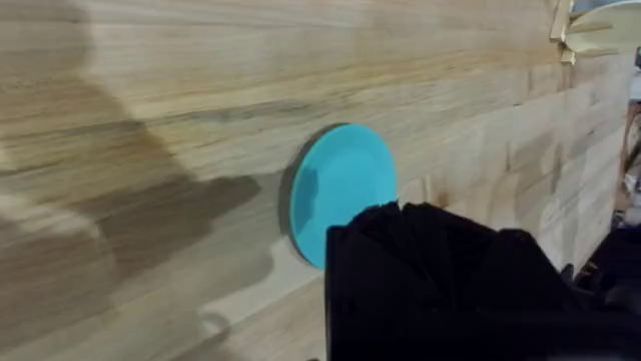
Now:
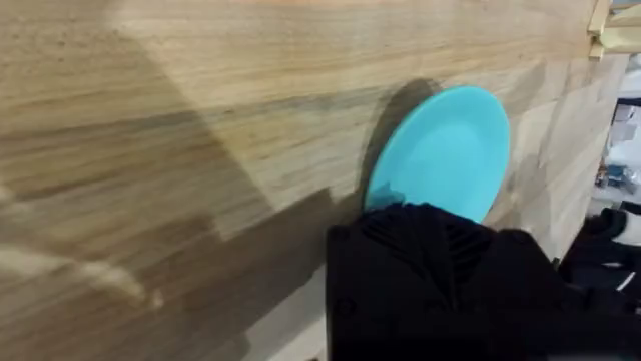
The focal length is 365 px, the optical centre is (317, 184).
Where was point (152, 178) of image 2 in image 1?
[82, 167]
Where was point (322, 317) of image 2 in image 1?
[248, 284]
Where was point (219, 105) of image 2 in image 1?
[130, 119]
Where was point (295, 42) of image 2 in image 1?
[190, 74]
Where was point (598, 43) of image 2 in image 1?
[567, 49]
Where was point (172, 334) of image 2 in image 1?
[106, 276]
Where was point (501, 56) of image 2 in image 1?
[423, 70]
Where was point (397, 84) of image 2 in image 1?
[297, 99]
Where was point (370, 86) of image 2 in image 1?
[268, 101]
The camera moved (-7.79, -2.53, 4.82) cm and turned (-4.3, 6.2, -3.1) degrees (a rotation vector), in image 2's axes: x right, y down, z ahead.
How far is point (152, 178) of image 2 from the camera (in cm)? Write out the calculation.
Match in image 1: (82, 167)
Lens distortion: small
With the camera's turn undone = (82, 167) rotated by (4.3, -6.2, 3.1) degrees = (22, 122)
Parallax in x = 22 - 152 = -130 px
Pixels from centre = 22 - 317 = -295 px
Depth = (focal length × move right - pixels from centre × move ahead) / parallax = (365 × (-7.79) - (-295) × 4.82) / (-130) = (-2843.35 - (-1421.9)) / (-130) = -1421.45 / (-130) = 10.9 cm
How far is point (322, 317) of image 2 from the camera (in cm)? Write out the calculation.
Match in image 1: (248, 284)
Lens distortion: small
With the camera's turn undone = (248, 284) rotated by (4.3, -6.2, 3.1) degrees = (203, 252)
Parallax in x = 203 - 322 = -119 px
Pixels from centre = 203 - 317 = -114 px
Depth = (focal length × move right - pixels from centre × move ahead) / parallax = (365 × (-7.79) - (-114) × 4.82) / (-119) = (-2843.35 - (-549.48)) / (-119) = -2293.87 / (-119) = 19.3 cm
